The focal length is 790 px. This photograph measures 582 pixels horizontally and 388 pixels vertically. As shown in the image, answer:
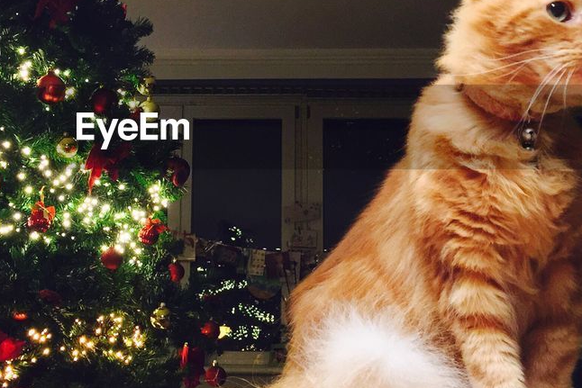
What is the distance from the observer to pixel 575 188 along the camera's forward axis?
1.74ft

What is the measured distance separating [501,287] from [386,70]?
341 centimetres

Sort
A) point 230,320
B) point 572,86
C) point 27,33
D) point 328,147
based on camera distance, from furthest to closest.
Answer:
point 328,147, point 230,320, point 27,33, point 572,86

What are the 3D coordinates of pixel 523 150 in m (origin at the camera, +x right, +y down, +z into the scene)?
(0.15, -0.03, 0.53)

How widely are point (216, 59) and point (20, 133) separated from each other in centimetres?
242

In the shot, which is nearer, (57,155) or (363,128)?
(57,155)

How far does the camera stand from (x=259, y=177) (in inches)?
156

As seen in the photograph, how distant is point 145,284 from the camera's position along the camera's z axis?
171 centimetres

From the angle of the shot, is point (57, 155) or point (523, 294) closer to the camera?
point (523, 294)

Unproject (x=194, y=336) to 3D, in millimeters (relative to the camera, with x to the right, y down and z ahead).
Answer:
(-217, 315, 1786)

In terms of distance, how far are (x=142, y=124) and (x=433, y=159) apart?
1.01 meters

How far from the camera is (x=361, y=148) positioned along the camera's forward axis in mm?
3737

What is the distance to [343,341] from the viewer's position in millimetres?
529

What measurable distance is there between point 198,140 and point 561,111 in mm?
3474

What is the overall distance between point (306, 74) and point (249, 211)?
734 millimetres

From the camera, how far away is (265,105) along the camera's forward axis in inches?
157

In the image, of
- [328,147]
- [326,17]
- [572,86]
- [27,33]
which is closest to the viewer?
[572,86]

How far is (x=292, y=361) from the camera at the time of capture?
1.94 ft

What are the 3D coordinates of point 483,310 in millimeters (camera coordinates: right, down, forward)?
(123, 74, 534)

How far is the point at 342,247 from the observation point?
64cm

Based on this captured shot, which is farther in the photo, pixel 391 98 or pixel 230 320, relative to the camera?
pixel 391 98

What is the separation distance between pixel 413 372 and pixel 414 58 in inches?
132

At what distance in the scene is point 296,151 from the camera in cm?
396
